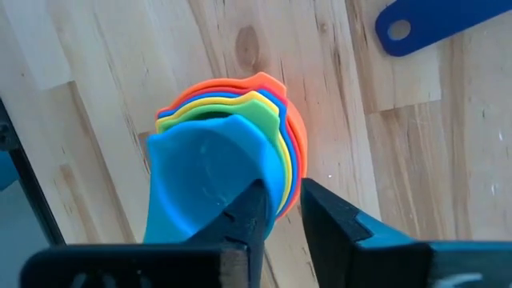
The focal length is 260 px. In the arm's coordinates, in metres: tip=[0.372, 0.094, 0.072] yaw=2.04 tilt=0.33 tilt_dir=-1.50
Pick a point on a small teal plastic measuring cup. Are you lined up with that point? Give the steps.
Small teal plastic measuring cup: pixel (212, 154)
Going straight down, the gripper lands at: (289, 182)
Gap right in the image ≈ -0.039 m
Gap up in the image ≈ 0.009 m
Image right, in the arm's axes = (cos(yaw), sin(yaw)) = (cos(2.04), sin(2.04)) = (-0.452, 0.892)
Image up, in the arm's axes = (-sin(yaw), cos(yaw)) = (-0.892, -0.452)
Move = gap right × image right + gap up × image up = -0.039 × (-0.452, 0.892) + 0.009 × (-0.892, -0.452) = (0.010, -0.039) m
New position = tip + move = (0.372, 0.094) + (0.010, -0.039) = (0.382, 0.055) m
Length of the move = √(0.010² + (-0.039)²) = 0.040 m
Lined up (within 0.02 m)? 0.040 ≥ 0.02, so no
